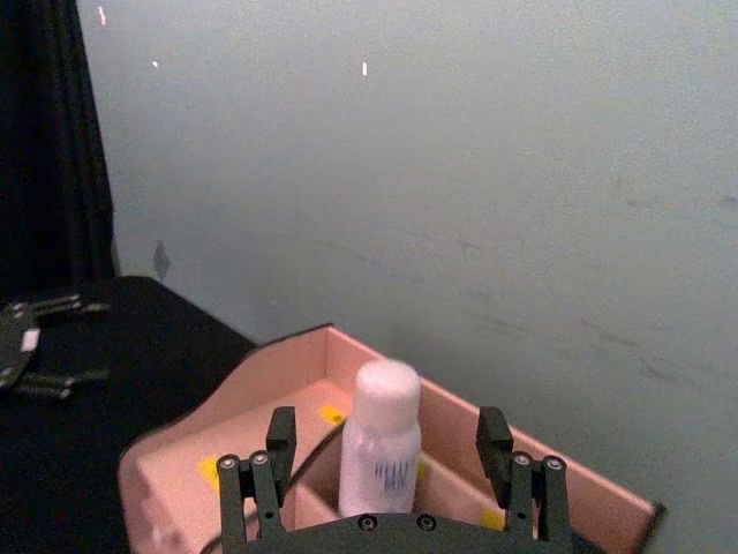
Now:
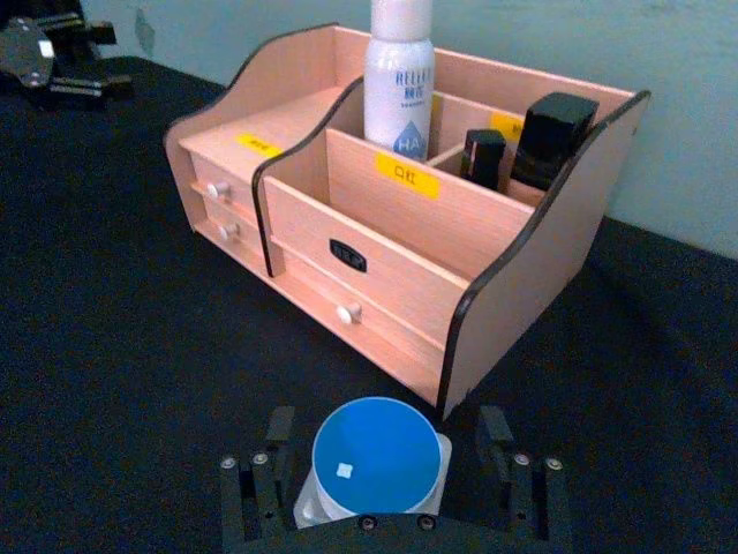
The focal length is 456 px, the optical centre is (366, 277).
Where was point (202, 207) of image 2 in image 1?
[150, 524]
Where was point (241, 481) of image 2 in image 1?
on the gripper
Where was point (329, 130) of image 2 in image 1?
[300, 492]
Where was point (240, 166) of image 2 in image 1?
[194, 519]
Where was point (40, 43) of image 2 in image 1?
[26, 334]
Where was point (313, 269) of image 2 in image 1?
out of view
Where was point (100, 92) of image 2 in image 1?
[69, 392]
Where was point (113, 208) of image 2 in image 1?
[54, 498]
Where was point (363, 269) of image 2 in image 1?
out of view
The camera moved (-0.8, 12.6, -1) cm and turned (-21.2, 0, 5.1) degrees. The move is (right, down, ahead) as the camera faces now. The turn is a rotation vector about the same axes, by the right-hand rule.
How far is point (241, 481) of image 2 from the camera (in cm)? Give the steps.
Same point in image 1: it moves with the camera, so can't triangulate
Depth by eye: about 13.3 cm
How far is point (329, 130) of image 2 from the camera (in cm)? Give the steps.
Same point in image 1: (300, 492)
Lens distortion: small
Corrected for the turn = (300, 492) rotated by (21.2, 0, -5.1) degrees = (317, 314)
Shift in y = 314 - 130 = 184 px
Pixels from centre = 314 - 277 = 37 px
Depth = (focal length * move down - pixels from centre * move ahead) / shift = (456 * 12.6 - 37 * (-1)) / 184 = (5745.6 - (-37)) / 184 = 5782.6 / 184 = 31.4 cm
